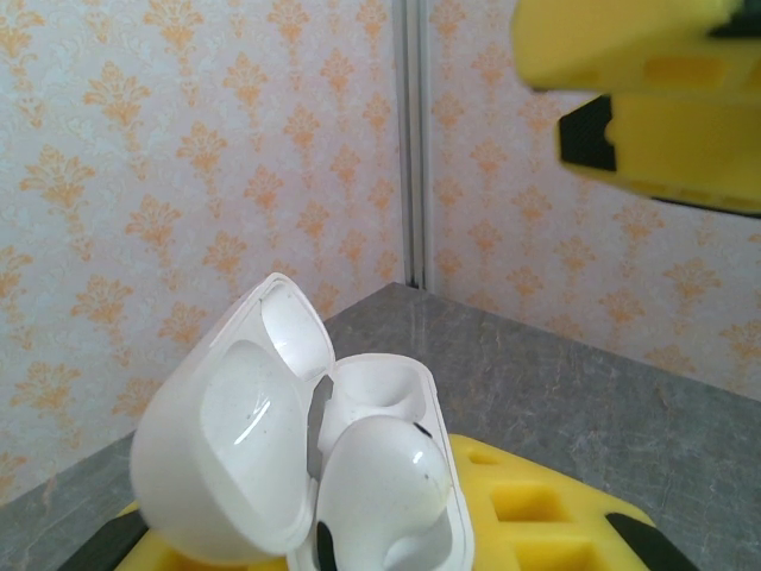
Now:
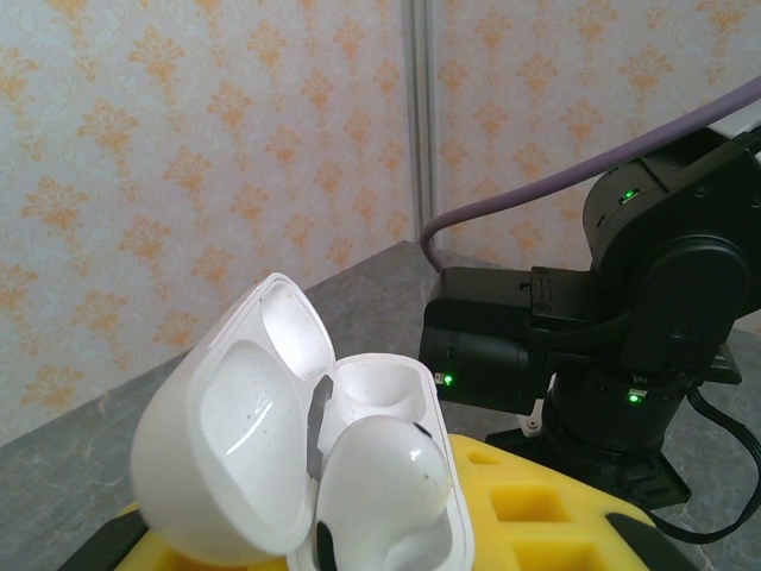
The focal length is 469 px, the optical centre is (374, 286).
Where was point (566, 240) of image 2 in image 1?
[569, 290]
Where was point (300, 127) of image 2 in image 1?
[282, 169]
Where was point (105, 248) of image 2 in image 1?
[54, 314]
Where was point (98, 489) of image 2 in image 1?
out of view
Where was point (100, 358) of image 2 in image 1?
[47, 438]
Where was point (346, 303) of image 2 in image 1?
hidden
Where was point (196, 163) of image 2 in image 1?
[164, 213]
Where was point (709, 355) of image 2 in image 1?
moved
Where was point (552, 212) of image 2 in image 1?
[553, 259]
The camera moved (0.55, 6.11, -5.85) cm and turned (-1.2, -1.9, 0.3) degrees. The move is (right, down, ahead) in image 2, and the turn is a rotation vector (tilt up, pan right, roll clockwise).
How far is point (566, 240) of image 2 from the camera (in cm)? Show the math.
Match in image 1: (569, 290)
Lens distortion: small
With the camera's turn undone = (569, 290) rotated by (1.2, 1.9, -0.3) degrees = (588, 279)
Shift in y = 279 − 240 = 39 px
Pixels from centre = 279 − 286 = -7 px
Depth = (focal length × move down − pixels from centre × move ahead) / shift = (469 × 6.11 − (-7) × (-5.85)) / 39 = (2865.59 − 40.95) / 39 = 2824.64 / 39 = 72.4 cm
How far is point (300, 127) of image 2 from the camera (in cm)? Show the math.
Match in image 1: (282, 169)
Lens distortion: small
With the camera's turn undone = (282, 169) rotated by (1.2, 1.9, -0.3) degrees = (297, 160)
Shift in y = 160 − 127 = 33 px
Pixels from centre = 160 − 286 = -126 px
Depth = (focal length × move down − pixels from centre × move ahead) / shift = (469 × 6.11 − (-126) × (-5.85)) / 33 = (2865.59 − 737.1) / 33 = 2128.49 / 33 = 64.5 cm
